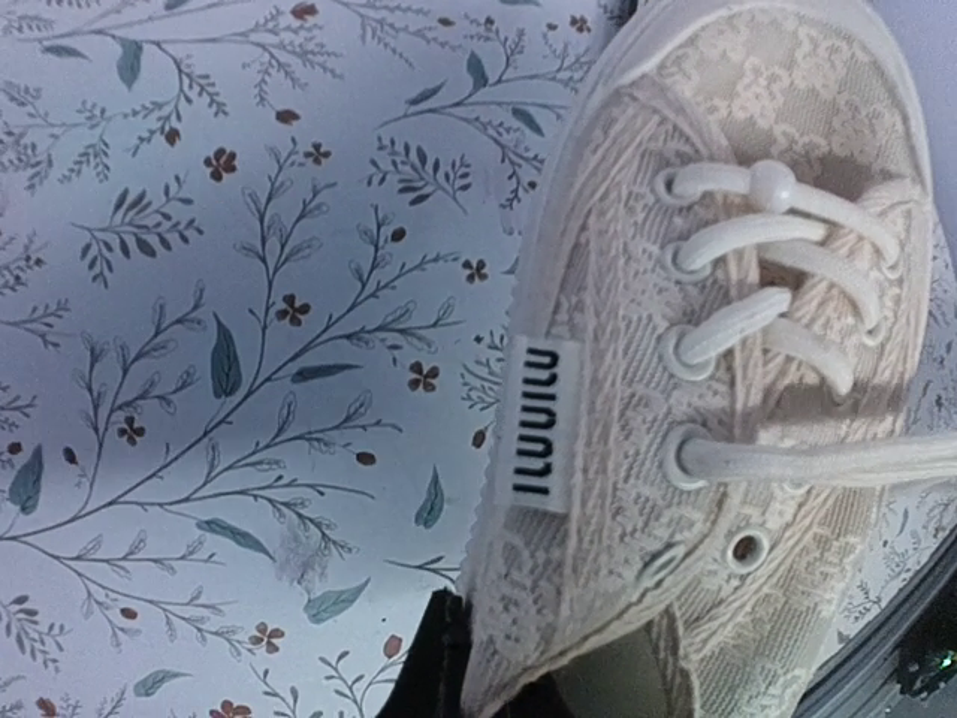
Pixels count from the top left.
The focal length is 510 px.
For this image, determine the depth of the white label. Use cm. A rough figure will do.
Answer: 7
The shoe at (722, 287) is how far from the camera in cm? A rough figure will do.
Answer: 7
